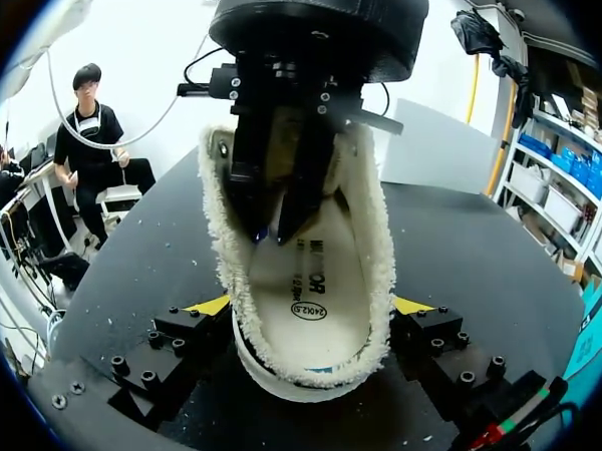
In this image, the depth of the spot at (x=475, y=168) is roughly 32.1 cm.
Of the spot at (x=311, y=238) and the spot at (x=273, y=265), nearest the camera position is the spot at (x=273, y=265).
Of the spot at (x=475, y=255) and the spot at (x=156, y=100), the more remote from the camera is the spot at (x=156, y=100).
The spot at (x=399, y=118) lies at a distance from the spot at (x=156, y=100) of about 164.7 cm.
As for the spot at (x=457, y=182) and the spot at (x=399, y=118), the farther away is the spot at (x=457, y=182).
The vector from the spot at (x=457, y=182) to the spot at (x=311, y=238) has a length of 37.4 cm.
